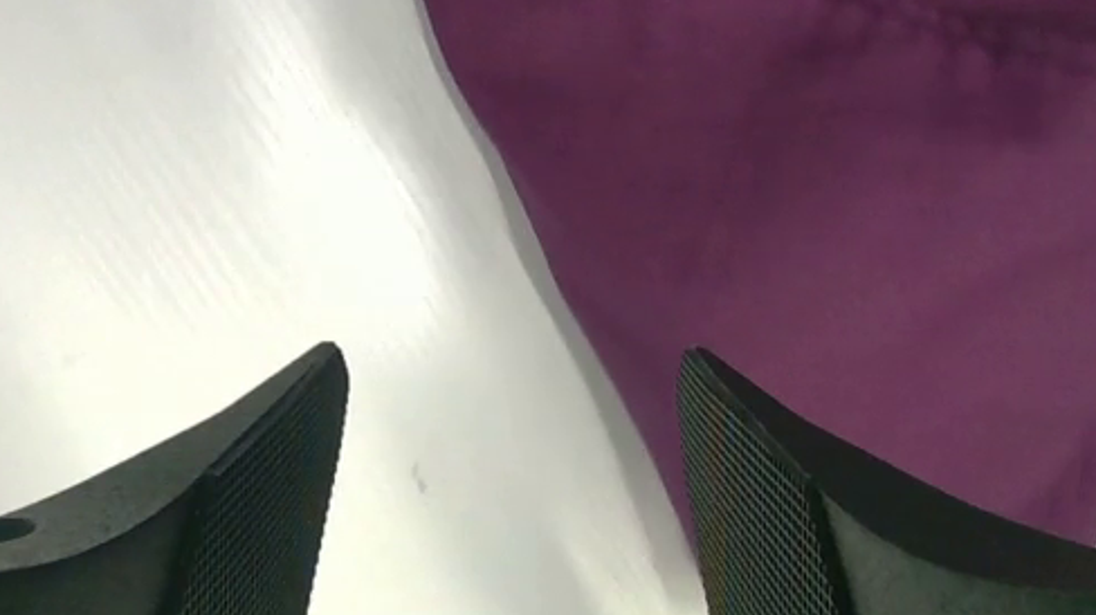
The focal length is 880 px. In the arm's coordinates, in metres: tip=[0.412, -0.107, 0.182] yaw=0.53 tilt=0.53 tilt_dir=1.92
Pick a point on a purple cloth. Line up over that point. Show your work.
Purple cloth: at (823, 3)
Going straight down, the gripper lands at: (463, 136)
Gap right in the picture: about 0.121 m
Gap up in the picture: about 0.046 m
Picture right, in the arm's axes = (cos(yaw), sin(yaw)) = (cos(0.53), sin(0.53)) = (0.863, 0.506)
Picture up, in the arm's axes = (-sin(yaw), cos(yaw)) = (-0.506, 0.863)
Move = gap right * picture right + gap up * picture up = 0.121 * (0.863, 0.506) + 0.046 * (-0.506, 0.863) = (0.081, 0.101) m
New position = tip + move = (0.412, -0.107) + (0.081, 0.101) = (0.493, -0.006) m
Distance to move = sqrt(0.081^2 + 0.101^2) = 0.129 m
Already lined up (within 0.02 m)? 0.129 >= 0.02, so no
